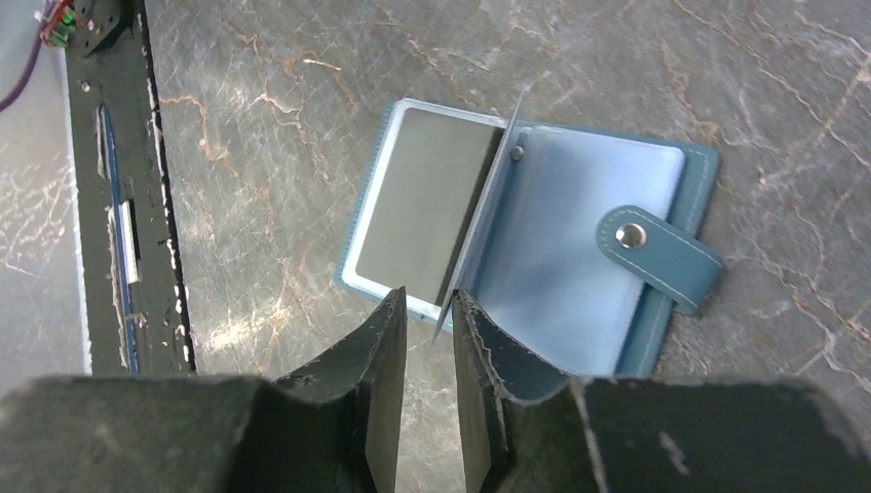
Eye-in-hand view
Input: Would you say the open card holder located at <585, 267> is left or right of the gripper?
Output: right
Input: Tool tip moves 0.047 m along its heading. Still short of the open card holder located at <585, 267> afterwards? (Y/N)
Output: N
